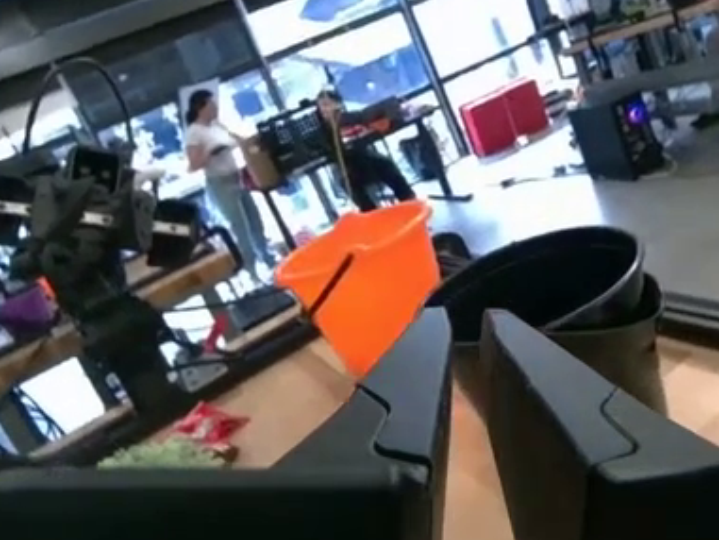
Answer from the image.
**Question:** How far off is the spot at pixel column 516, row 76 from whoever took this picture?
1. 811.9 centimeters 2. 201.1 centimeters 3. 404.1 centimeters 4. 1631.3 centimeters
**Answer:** 3.

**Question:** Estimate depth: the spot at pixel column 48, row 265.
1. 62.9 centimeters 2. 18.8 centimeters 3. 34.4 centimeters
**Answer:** 1.

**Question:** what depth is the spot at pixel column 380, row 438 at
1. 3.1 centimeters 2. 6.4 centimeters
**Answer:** 2.

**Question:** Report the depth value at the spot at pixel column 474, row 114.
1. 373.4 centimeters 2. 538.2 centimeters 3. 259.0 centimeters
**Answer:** 1.

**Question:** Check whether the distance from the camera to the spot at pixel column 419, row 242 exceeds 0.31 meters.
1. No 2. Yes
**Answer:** 2.

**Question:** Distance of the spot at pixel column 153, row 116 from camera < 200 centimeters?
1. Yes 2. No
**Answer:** 2.

